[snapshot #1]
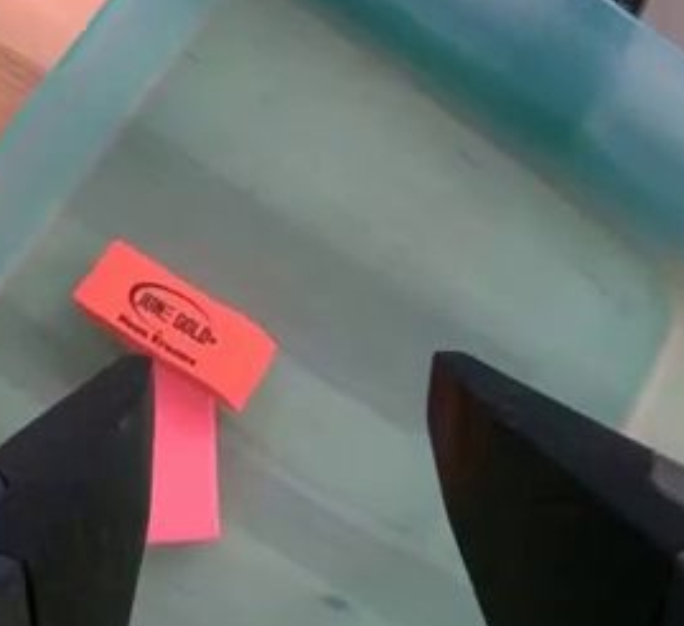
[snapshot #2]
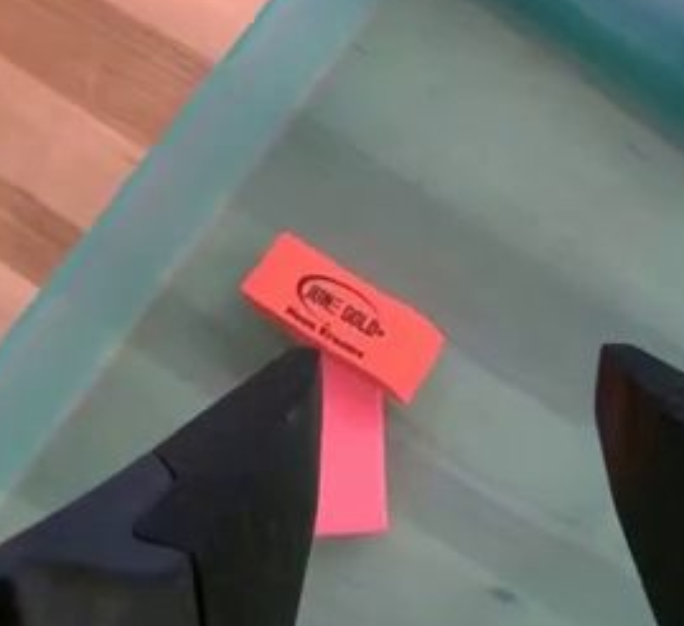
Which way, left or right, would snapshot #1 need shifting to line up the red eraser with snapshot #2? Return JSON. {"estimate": "right"}
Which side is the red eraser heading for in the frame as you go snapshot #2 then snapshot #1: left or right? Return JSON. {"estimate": "left"}
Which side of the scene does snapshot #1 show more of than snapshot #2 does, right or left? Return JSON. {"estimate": "right"}
